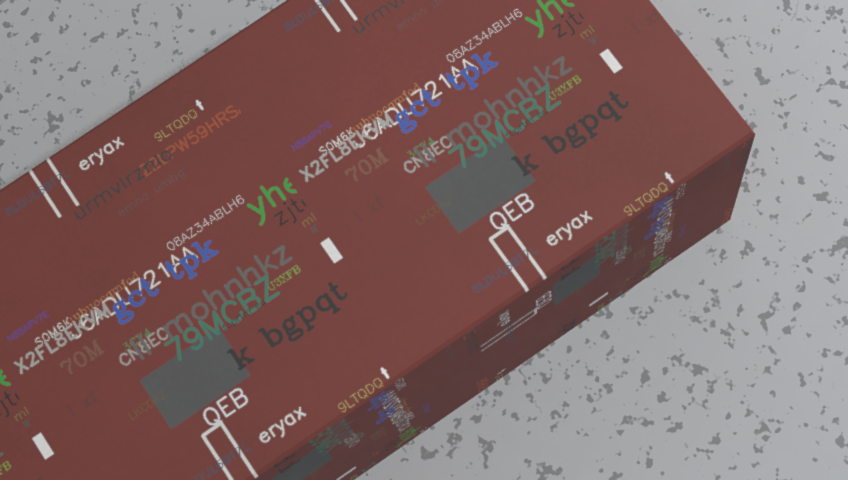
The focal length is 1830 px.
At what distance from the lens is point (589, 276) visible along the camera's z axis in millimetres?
396

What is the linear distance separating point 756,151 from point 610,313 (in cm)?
5.3

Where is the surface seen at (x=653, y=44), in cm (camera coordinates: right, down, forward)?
(4.8, -4.1, 38.2)

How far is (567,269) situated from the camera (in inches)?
14.83

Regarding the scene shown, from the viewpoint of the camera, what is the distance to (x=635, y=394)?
1.409ft

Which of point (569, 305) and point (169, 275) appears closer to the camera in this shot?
point (169, 275)

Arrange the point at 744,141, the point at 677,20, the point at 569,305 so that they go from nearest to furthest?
the point at 744,141, the point at 569,305, the point at 677,20

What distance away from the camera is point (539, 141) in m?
0.379

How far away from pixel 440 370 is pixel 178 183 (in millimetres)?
67

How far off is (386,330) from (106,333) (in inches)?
2.27

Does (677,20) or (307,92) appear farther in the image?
(677,20)

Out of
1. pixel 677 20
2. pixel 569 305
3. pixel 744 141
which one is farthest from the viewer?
pixel 677 20

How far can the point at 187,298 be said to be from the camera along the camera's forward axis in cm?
37.6

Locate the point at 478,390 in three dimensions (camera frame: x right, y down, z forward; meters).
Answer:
(0.013, 0.035, 0.428)

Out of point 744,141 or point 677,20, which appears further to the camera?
point 677,20

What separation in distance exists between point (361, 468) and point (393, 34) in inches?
4.04

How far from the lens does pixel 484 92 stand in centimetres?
38.2

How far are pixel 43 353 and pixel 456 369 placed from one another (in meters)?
0.087

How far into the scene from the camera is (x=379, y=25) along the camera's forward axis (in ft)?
1.274

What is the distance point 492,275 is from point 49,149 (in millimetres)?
140

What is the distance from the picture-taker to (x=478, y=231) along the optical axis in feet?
1.229

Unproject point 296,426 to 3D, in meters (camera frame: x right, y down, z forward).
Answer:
(-0.026, 0.037, 0.367)

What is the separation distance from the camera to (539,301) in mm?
386
